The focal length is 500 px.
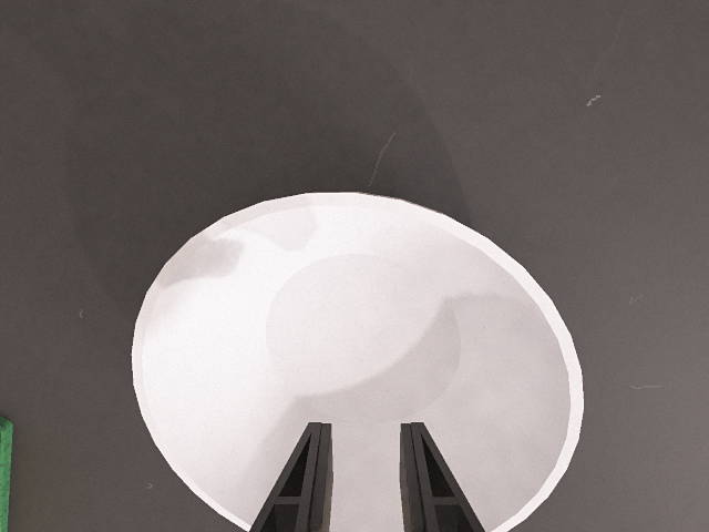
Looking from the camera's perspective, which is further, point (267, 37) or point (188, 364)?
point (188, 364)

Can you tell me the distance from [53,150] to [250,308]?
0.078 metres

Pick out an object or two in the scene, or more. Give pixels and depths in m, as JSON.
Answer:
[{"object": "bowl", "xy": [356, 359], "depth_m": 0.168}]

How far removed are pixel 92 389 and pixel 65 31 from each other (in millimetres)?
127

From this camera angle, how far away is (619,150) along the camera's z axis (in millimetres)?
135

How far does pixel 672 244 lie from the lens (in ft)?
0.468

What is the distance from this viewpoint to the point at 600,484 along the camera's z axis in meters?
0.180

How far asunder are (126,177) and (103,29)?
42 millimetres

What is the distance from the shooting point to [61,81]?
14.8cm

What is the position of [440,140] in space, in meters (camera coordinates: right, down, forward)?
(0.024, -0.035, 0.140)

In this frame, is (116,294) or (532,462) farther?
(116,294)

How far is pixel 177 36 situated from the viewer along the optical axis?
13.8 cm

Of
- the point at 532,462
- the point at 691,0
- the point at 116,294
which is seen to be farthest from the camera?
the point at 116,294

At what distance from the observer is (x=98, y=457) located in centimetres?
21.0

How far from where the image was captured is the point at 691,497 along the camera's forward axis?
0.176 m

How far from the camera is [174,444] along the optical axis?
0.500 ft

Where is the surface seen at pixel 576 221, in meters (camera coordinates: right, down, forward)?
(0.063, -0.013, 0.144)
